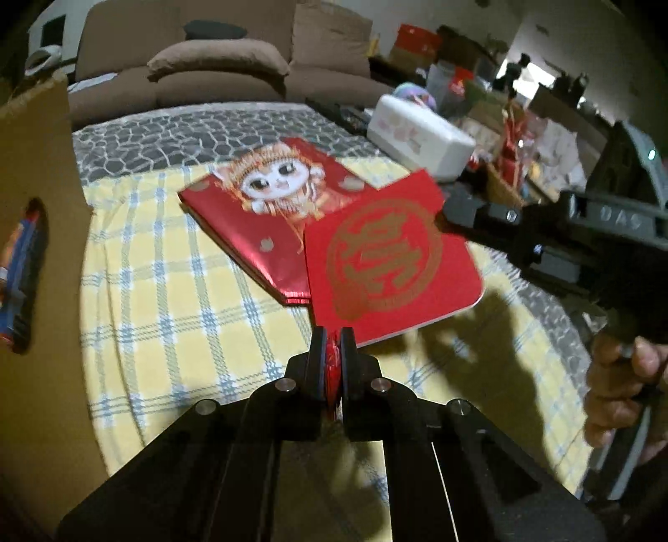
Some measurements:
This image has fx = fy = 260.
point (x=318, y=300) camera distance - 16 cm
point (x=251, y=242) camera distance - 17 cm
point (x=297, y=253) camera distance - 18 cm
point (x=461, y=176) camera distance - 46 cm
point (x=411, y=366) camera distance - 16 cm
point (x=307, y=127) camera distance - 40 cm
